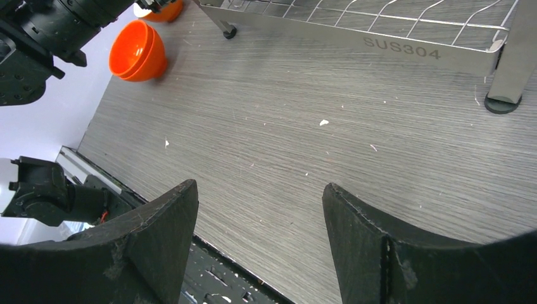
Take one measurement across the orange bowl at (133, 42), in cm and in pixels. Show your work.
True size ≈ 10.9 cm
Opposite edges: (113, 74), (146, 25)
Size in pixels = sqrt((146 - 113)^2 + (74 - 25)^2) = 59 px
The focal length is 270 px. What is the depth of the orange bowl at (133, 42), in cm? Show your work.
Distance from the camera = focal length * true size / size in pixels = 270 * 10.9 / 59 = 49.9 cm
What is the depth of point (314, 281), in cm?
27.2
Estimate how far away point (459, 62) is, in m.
0.201
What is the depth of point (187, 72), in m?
0.493
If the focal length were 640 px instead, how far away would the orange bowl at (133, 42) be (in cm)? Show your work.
Distance from the camera = focal length * true size / size in pixels = 640 * 10.9 / 59 = 118.2 cm
